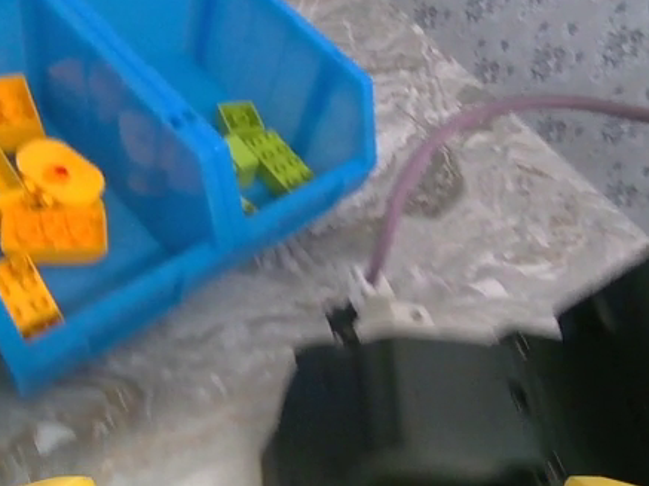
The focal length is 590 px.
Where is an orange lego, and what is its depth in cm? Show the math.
Pixel: (57, 237)
Edges: (53, 207), (53, 263)
Size in the image = 263 − 207 = 56 px
Actual size ≈ 3.8 cm
Distance from the camera = focal length × actual size / size in the image = 590 × 3.8 / 56 = 40.0 cm
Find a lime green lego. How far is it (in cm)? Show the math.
Pixel: (245, 159)
Edges: (238, 137), (252, 182)
Size in the image = √((252 − 238)² + (182 − 137)²) = 47 px
Actual size ≈ 3.6 cm
Distance from the camera = focal length × actual size / size in the image = 590 × 3.6 / 47 = 45.2 cm
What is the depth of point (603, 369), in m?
0.179
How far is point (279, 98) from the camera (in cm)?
48.9
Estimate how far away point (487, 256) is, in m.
0.532
